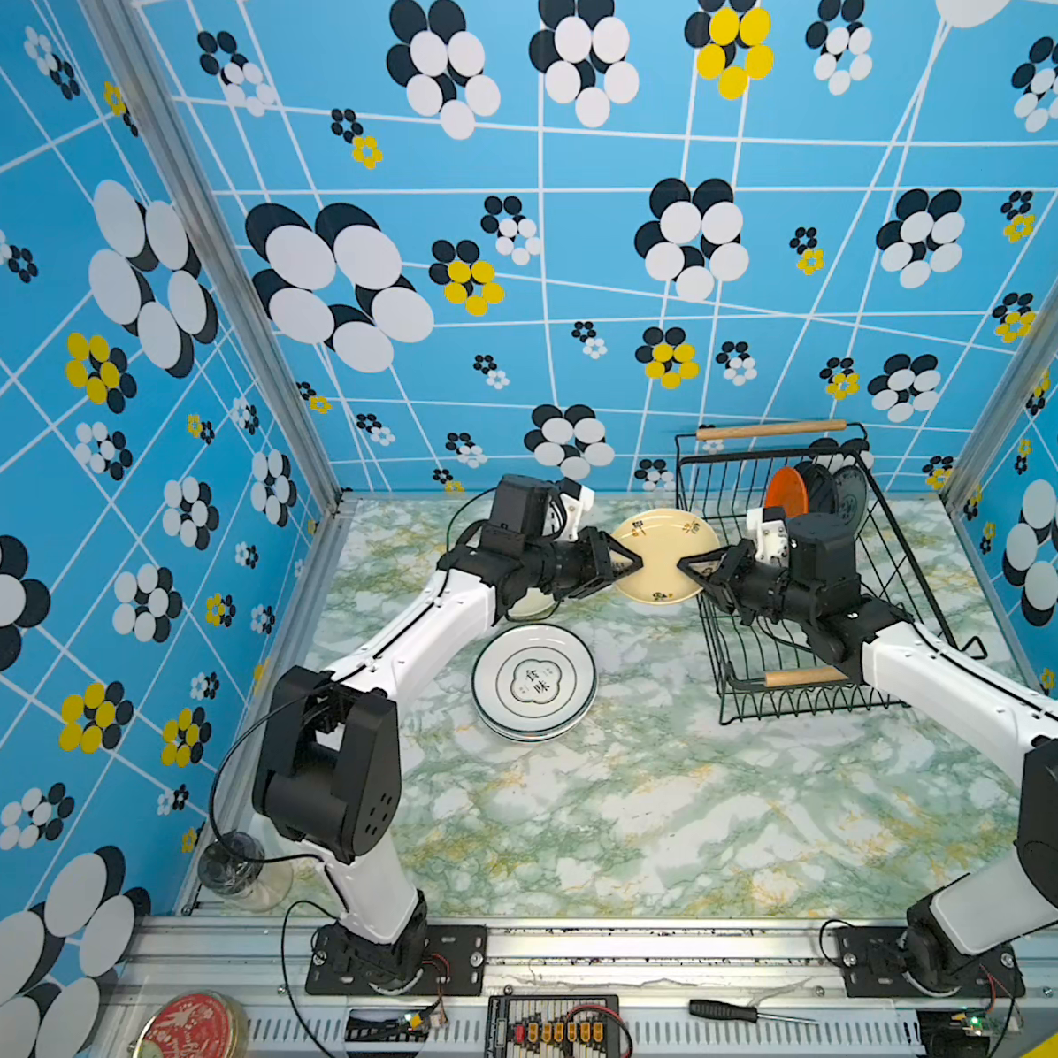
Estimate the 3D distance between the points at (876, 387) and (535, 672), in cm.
73.3
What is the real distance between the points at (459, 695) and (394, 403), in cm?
50.6
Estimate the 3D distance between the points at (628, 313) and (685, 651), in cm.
52.4
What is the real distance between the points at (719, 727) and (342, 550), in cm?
71.3
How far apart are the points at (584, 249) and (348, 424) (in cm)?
52.0
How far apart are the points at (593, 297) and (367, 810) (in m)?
0.772
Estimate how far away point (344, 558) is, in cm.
113.7
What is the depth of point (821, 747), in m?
0.918
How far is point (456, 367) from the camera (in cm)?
105.7
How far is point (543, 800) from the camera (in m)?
0.876
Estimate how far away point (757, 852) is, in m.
0.832
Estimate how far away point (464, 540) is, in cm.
70.6
